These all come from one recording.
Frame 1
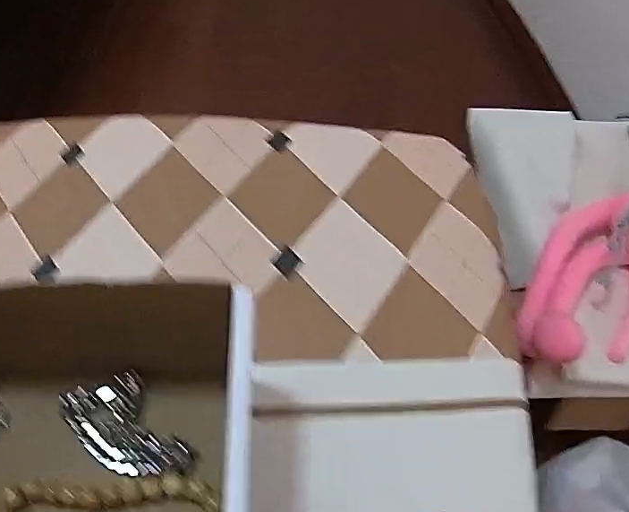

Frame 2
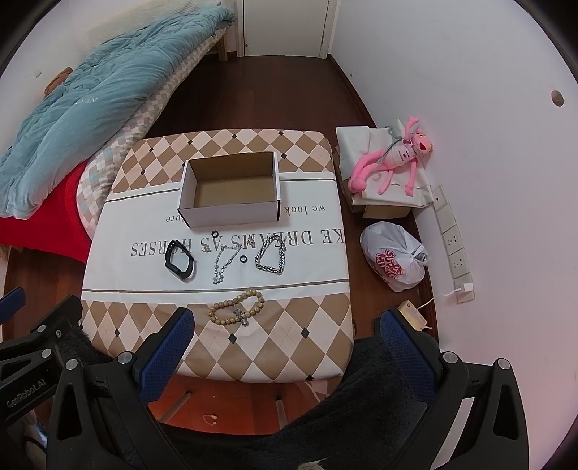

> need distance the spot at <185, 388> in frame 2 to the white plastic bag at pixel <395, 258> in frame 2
Close to 0.893 m.
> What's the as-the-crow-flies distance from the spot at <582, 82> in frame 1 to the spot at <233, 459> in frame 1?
roughly 1.112 m
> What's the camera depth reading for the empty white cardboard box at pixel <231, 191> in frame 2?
It's 0.446 m away.
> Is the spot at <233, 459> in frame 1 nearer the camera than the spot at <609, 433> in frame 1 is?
Yes.
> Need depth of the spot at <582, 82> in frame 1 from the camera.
Around 0.997 m.
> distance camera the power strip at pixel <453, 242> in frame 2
Around 0.646 m.
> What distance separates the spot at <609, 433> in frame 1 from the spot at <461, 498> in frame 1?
About 0.581 m apart.
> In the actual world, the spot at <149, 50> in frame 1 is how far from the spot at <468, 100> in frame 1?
About 0.695 m apart.
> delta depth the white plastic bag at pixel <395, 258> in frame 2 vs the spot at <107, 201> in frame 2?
Roughly 0.278 m.
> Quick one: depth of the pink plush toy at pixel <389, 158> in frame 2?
It's about 0.801 m away.
